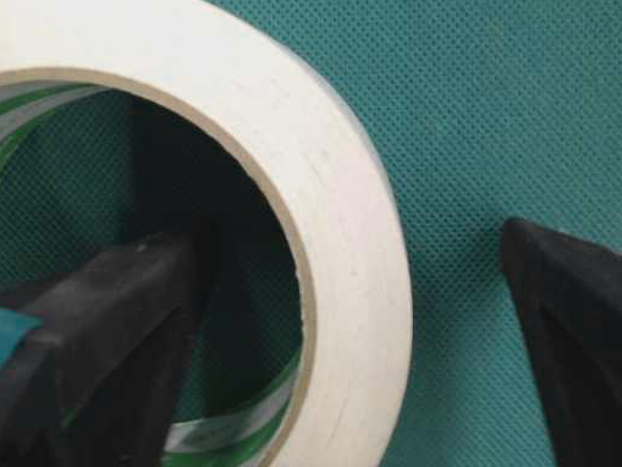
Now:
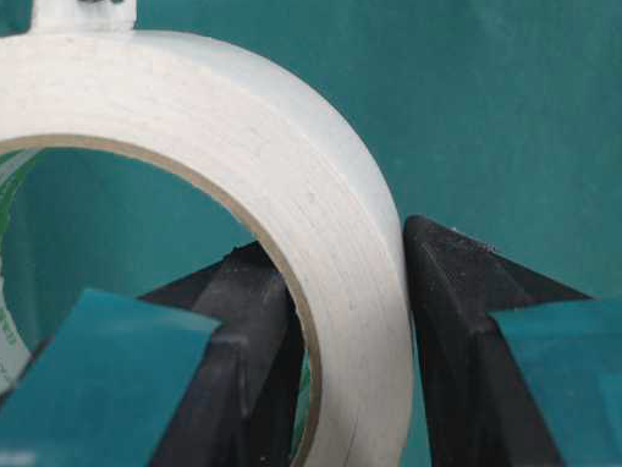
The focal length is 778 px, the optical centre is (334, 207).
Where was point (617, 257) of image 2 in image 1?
out of view
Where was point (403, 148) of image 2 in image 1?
[454, 75]
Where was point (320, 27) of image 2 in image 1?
out of view
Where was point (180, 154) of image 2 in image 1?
moved
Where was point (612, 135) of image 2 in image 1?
out of view
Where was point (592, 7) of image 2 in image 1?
out of view
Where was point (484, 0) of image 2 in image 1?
out of view
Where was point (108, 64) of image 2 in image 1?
moved
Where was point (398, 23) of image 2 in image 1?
out of view
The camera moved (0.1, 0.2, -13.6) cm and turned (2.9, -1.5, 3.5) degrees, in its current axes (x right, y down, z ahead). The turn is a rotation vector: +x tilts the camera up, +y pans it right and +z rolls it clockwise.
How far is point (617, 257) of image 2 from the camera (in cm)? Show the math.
In image 1: out of view, so can't triangulate
Estimated depth: about 30.0 cm
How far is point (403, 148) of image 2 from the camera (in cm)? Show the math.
In image 1: (454, 75)
Lens distortion: small
Corrected for the turn = (454, 75) rotated by (-2.9, 1.5, -3.5) degrees = (467, 107)
Shift in x = 467 - 403 = 64 px
Pixels from centre = 467 - 334 = 133 px
Depth = (focal length * move right - pixels from centre * move ahead) / shift = (778 * 0.1 - 133 * (-13.6)) / 64 = (77.8 - (-1808.8)) / 64 = 1886.6 / 64 = 29.5 cm
